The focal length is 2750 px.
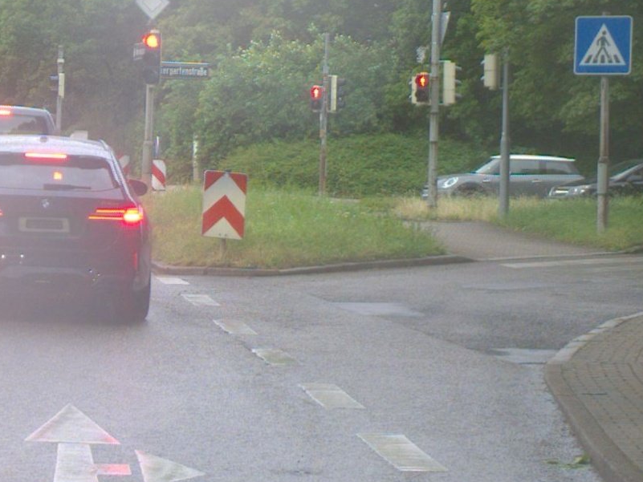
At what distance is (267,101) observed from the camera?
75.1 m

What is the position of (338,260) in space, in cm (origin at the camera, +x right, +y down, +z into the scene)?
(19, 22, 3184)

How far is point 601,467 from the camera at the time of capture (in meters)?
13.8

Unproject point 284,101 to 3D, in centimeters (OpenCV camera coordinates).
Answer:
(-100, -379, 7512)

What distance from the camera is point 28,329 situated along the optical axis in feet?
71.3

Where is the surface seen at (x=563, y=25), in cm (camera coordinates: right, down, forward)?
(386, -342, 4408)

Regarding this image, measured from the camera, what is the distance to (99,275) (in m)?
22.3

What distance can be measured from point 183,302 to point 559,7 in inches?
710

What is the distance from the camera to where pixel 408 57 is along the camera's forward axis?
74.6m

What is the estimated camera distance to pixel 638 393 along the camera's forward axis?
1769 centimetres

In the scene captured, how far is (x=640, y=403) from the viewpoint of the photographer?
16.8m

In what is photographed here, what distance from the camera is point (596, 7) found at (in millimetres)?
43534

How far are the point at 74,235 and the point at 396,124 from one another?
51.7m

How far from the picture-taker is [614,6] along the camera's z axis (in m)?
42.1
